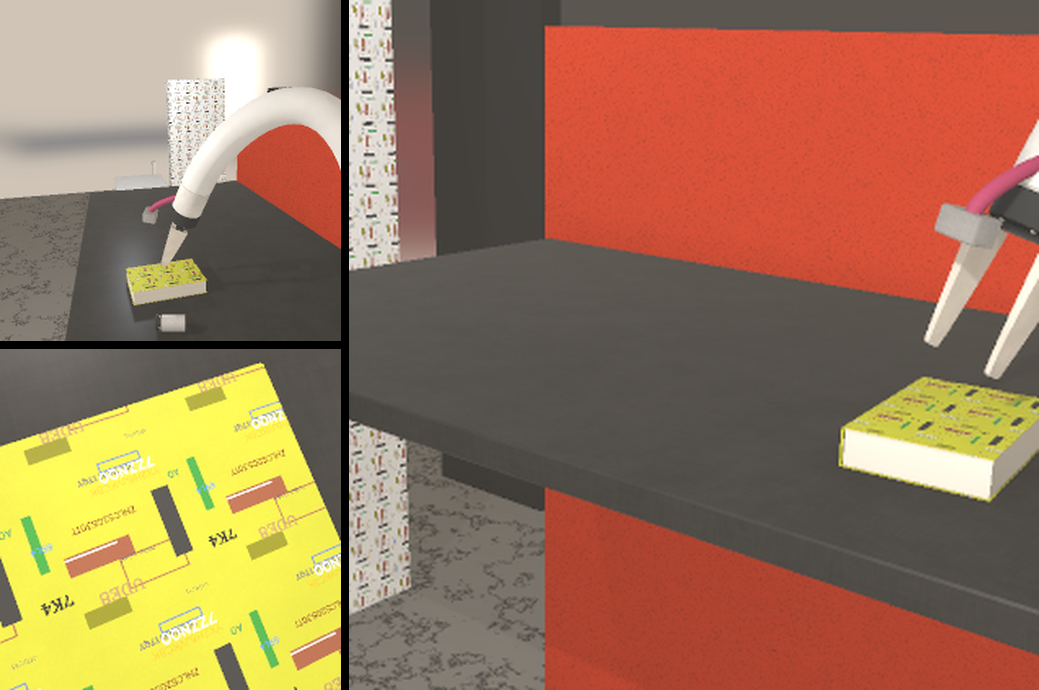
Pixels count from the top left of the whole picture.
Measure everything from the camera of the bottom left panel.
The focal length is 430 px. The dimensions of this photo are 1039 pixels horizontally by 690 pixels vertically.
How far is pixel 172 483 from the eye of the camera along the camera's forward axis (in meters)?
0.154

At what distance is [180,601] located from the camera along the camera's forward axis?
14.9cm

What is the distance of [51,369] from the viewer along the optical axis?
0.638 feet

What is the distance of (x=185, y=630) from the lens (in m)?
0.148

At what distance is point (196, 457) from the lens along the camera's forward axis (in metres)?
0.156
